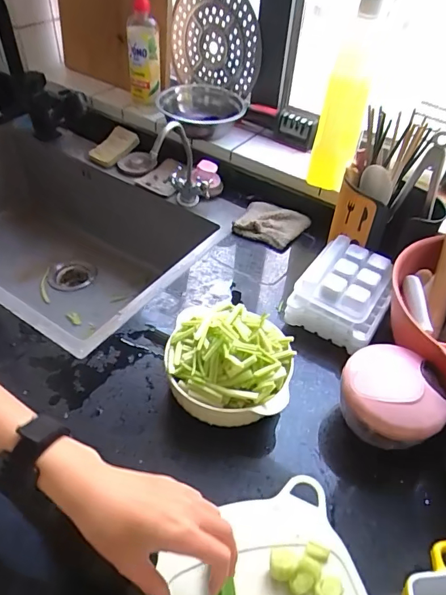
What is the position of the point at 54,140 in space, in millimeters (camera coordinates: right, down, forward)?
(-399, -372, 1052)

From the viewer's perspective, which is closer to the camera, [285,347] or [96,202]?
[285,347]

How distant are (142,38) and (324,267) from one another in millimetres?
694

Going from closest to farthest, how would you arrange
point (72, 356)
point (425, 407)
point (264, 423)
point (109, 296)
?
point (425, 407), point (264, 423), point (72, 356), point (109, 296)

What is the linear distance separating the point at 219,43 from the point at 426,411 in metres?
0.88

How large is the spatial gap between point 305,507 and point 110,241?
78.4cm

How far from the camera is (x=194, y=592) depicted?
0.41 metres

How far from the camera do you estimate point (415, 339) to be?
543mm

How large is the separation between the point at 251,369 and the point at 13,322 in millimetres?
380

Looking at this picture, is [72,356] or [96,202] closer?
[72,356]

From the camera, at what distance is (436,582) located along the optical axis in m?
0.42

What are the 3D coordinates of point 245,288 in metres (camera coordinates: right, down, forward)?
(0.039, -0.016, 0.749)

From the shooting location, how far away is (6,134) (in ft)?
3.75

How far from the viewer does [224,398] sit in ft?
1.69

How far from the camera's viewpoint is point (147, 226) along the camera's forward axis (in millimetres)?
983

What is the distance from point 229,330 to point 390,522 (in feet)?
0.91

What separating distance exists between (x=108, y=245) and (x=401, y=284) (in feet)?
2.30

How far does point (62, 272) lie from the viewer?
110.2 cm

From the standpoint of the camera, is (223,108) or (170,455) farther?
(223,108)

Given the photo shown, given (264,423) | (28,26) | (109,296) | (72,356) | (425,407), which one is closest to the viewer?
(425,407)

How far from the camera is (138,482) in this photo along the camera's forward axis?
37.2 cm

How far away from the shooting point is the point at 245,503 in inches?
19.29

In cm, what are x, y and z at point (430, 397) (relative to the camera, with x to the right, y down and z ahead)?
(23.1, 11.1, 49.2)
